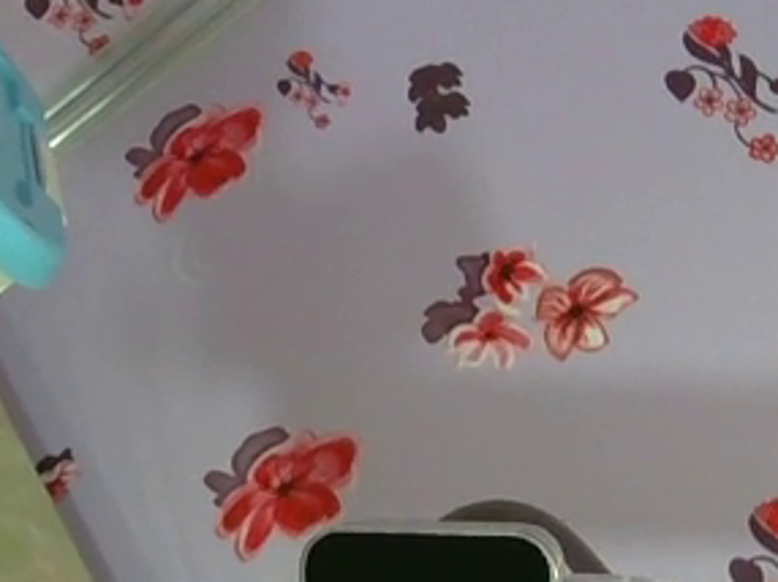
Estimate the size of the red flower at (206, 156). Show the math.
Actual span ≈ 11.9 cm
Opposite edges: (141, 203), (262, 116)
Apparent span = sqrt((262 - 141)^2 + (203 - 116)^2) = 149 px
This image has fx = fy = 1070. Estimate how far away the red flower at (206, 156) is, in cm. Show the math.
Distance from the camera = focal length * actual span / apparent span = 1070 * 11.9 / 149 = 85.5 cm
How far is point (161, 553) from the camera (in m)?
0.795
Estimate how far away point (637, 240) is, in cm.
73.3
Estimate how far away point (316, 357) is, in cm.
78.6
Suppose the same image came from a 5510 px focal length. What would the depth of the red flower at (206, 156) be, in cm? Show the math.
Distance from the camera = focal length * actual span / apparent span = 5510 * 11.9 / 149 = 440.1 cm
